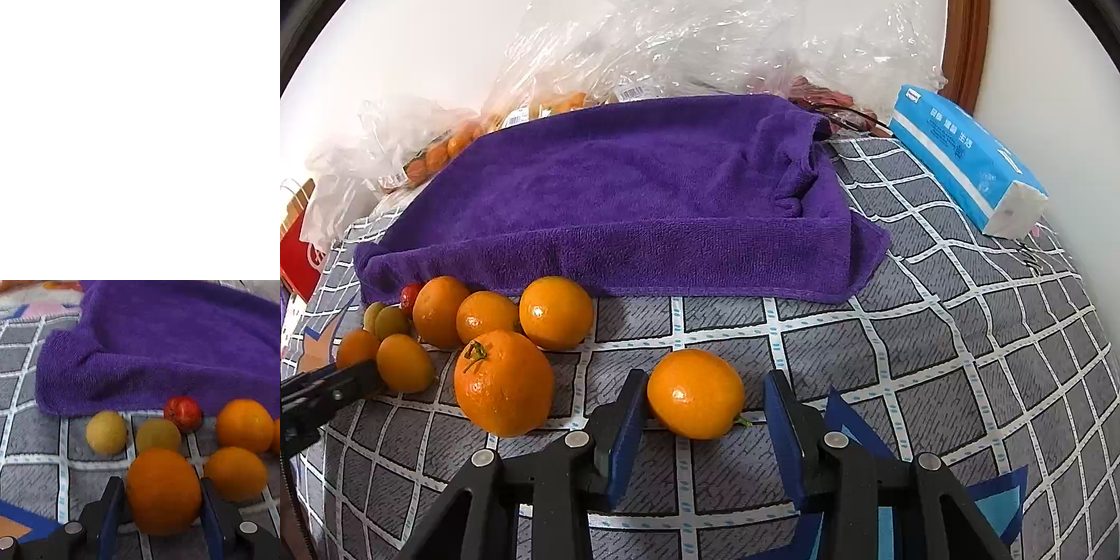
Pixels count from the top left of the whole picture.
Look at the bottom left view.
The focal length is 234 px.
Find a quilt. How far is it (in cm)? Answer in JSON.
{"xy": [19, 373], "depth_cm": 15.6}
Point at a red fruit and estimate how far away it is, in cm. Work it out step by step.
Position in the image: (182, 411)
Edges: (168, 400), (200, 426)
Size in pixels = √((200 − 168)² + (426 − 400)²) = 41 px
Actual size ≈ 2.7 cm
Depth = focal length × actual size / size in pixels = 234 × 2.7 / 41 = 15.4 cm
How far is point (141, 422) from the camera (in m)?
0.154
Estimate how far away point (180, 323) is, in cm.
24.1
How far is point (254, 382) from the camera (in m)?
0.153
